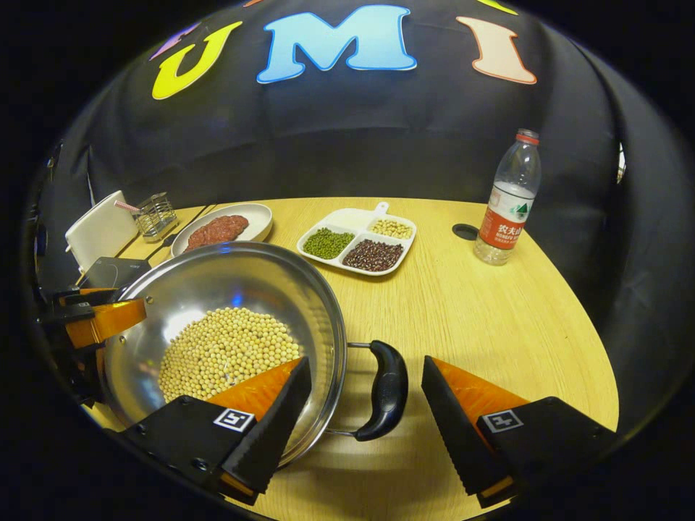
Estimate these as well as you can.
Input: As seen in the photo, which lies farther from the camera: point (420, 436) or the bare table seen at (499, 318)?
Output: The bare table seen at (499, 318)
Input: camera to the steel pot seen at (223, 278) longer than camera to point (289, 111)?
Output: No
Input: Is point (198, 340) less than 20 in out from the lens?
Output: Yes
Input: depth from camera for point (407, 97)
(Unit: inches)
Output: Around 14.1 in
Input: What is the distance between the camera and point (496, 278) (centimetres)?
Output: Around 27.7 cm
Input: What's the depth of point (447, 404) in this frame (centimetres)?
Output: Around 8.4 cm
